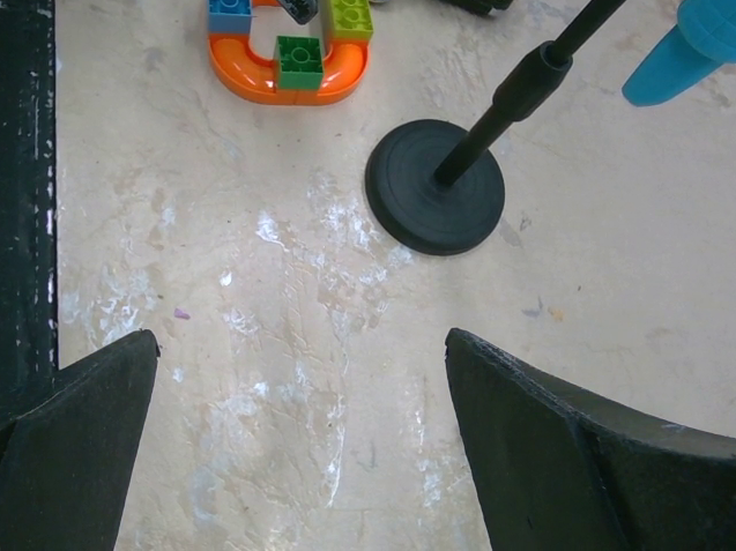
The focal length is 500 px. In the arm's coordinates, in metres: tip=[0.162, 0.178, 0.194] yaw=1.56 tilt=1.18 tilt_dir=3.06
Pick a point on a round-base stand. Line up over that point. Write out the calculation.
Round-base stand: at (439, 216)
Spot straight below the gripper: (249, 422)
Gap right in the image ≈ 0.132 m
Gap up in the image ≈ 0.145 m
Image right, in the arm's axes = (cos(yaw), sin(yaw)) = (cos(1.56), sin(1.56)) = (0.011, 1.000)
Image up, in the arm's axes = (-sin(yaw), cos(yaw)) = (-1.000, 0.011)
Move = gap right * image right + gap up * image up = 0.132 * (0.011, 1.000) + 0.145 * (-1.000, 0.011) = (-0.144, 0.134) m
New position = tip + move = (0.162, 0.178) + (-0.144, 0.134) = (0.018, 0.312) m
Length of the move = sqrt((-0.144)^2 + 0.134^2) = 0.197 m
Lined up already (within 0.02 m)? 0.197 >= 0.02, so no
